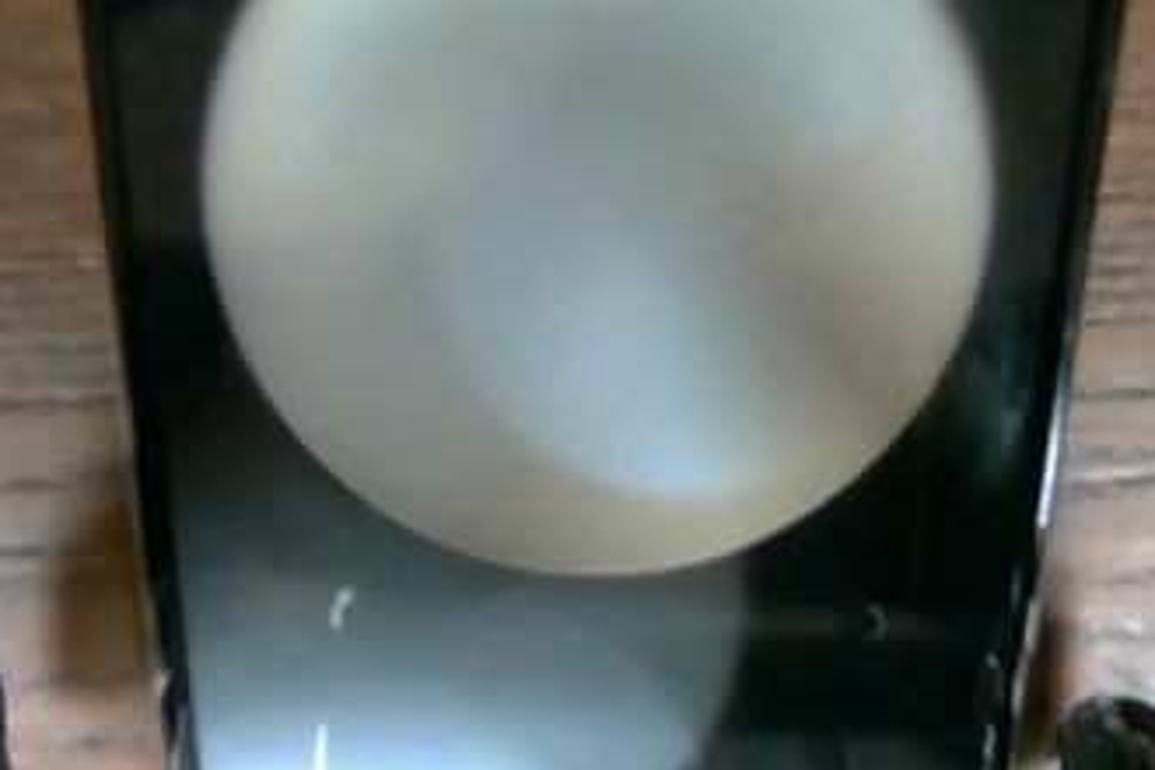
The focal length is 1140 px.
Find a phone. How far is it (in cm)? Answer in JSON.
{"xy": [519, 764], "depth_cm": 10.1}
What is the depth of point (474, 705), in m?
0.099
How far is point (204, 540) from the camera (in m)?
0.097
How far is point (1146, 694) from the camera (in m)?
0.099
